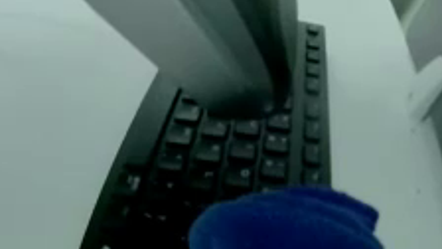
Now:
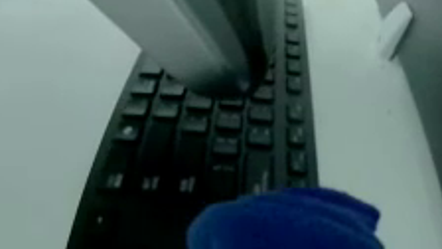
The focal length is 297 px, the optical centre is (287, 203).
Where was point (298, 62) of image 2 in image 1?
[316, 136]
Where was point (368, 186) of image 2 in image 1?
out of view
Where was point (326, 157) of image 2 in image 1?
out of view
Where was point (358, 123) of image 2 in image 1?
[382, 204]
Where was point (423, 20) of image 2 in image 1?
out of view
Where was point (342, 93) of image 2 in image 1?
[365, 164]
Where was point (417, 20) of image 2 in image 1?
out of view
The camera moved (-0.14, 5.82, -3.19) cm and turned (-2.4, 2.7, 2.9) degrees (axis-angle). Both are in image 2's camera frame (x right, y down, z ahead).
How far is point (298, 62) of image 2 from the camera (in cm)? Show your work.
Same point in image 1: (316, 136)
Lens distortion: too large to triangulate
Estimated depth ≈ 21.8 cm
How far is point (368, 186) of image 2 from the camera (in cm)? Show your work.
Same point in image 1: out of view, so can't triangulate
Estimated depth ≈ 22.0 cm
